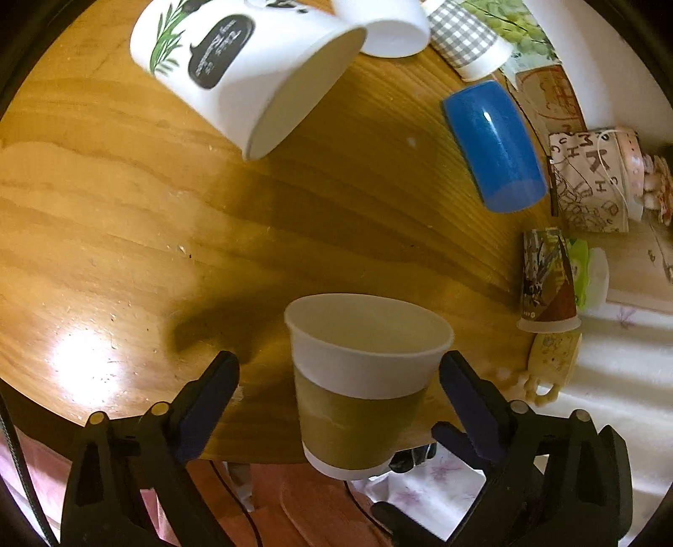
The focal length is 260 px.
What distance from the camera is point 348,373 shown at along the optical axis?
8.1 centimetres

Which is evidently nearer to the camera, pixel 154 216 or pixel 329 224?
pixel 154 216

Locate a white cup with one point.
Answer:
[389,25]

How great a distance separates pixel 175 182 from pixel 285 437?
0.153m

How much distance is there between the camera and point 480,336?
22.4cm

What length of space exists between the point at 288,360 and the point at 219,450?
73 millimetres

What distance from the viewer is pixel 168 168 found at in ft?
0.300

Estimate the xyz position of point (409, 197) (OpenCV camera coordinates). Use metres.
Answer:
(0.047, -0.054, 0.157)

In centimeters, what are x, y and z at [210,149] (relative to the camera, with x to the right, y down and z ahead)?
(-5.9, -6.2, 10.0)

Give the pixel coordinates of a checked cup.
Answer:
(465, 39)

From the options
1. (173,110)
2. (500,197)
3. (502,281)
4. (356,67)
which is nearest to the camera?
(173,110)

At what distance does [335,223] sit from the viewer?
0.135m

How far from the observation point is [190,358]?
10.7 centimetres

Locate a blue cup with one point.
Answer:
[492,145]

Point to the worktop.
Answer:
(105,219)

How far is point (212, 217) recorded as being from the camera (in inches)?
4.16

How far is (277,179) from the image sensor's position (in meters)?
0.117

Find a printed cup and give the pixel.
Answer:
[236,63]

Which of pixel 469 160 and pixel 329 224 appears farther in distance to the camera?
pixel 469 160

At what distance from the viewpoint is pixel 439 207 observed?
172mm

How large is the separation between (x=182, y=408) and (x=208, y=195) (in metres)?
0.090

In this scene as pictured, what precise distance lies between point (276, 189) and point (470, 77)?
0.698ft
